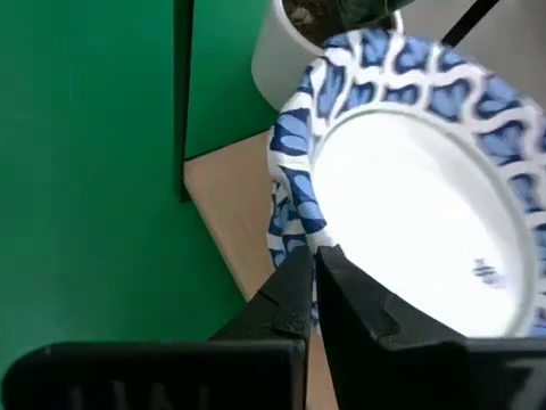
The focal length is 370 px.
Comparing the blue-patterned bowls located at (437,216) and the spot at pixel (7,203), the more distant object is the spot at pixel (7,203).
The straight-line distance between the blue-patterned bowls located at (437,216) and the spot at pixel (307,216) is 0.092 m.
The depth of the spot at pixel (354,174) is 0.182 m.
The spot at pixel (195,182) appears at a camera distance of 0.220 m.
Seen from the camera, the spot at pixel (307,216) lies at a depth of 0.135 m.
